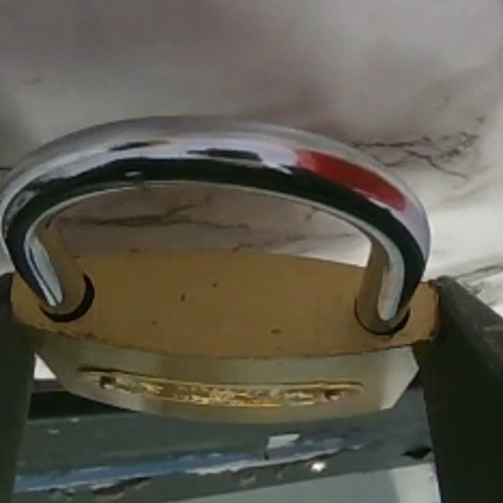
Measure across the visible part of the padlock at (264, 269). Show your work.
Physical size ≈ 5.7 cm
Edges: (16, 269), (422, 269)
Apparent size = 422 - 16 = 406 px
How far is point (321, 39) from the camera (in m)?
0.119
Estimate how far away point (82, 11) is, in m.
0.101
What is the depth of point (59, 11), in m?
0.100
